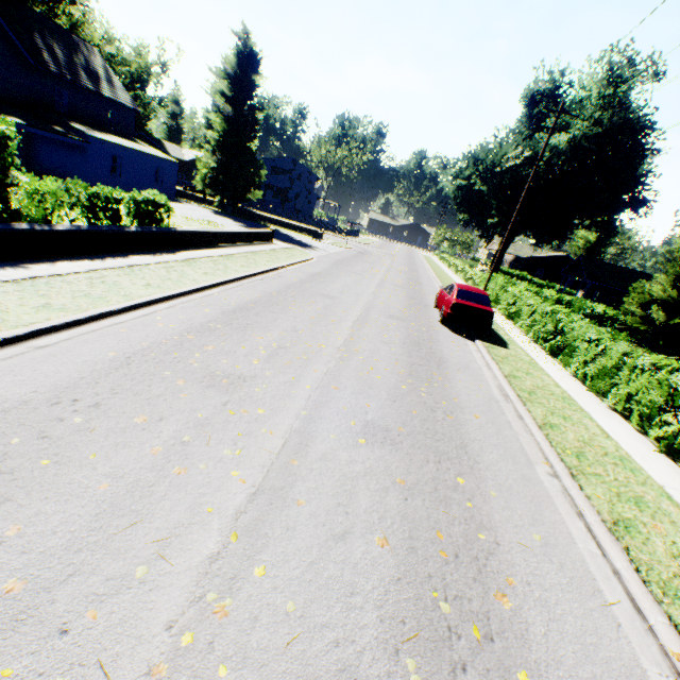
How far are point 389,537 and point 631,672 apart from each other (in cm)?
235

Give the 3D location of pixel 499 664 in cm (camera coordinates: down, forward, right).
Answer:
(269, 282, 133)

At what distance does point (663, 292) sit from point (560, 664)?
29.8 m

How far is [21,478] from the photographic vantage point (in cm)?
319

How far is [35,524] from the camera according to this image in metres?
2.85

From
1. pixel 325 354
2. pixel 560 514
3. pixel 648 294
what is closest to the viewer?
pixel 560 514

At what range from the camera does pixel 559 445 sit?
6547mm

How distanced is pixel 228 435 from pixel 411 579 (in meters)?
2.69

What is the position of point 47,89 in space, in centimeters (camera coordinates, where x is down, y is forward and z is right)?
(-1862, 2530, -2178)

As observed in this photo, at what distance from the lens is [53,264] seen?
8289 mm

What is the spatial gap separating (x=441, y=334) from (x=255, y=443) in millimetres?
9582

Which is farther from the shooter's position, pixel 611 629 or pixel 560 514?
pixel 560 514

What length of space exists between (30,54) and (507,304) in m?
35.7

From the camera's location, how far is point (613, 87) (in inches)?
1145

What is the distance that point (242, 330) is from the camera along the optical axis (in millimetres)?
7855

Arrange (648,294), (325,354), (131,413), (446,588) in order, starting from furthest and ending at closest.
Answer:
(648,294) > (325,354) > (131,413) > (446,588)

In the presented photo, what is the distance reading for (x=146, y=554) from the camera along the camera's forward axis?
2.87 m

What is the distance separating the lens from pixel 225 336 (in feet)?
24.1

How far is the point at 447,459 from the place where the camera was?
532 centimetres

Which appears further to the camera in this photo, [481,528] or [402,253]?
[402,253]

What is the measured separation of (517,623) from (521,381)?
7.35 meters

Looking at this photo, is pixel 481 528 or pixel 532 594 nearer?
pixel 532 594

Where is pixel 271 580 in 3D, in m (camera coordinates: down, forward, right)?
(2.08, 2.94, -0.59)
